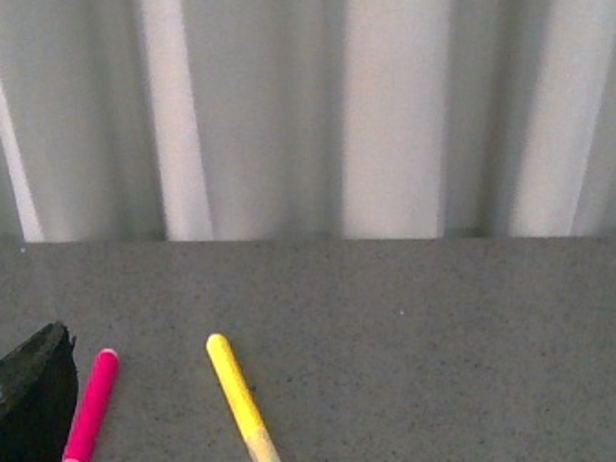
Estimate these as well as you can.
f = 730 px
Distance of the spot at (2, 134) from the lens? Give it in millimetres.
603 millimetres

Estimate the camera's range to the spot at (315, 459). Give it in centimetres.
44.9 centimetres

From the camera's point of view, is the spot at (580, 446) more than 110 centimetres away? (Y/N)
N

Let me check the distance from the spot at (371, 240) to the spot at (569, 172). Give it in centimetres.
18.2 centimetres

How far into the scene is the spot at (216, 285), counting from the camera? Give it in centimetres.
60.3 centimetres

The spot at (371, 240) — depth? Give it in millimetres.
659 millimetres

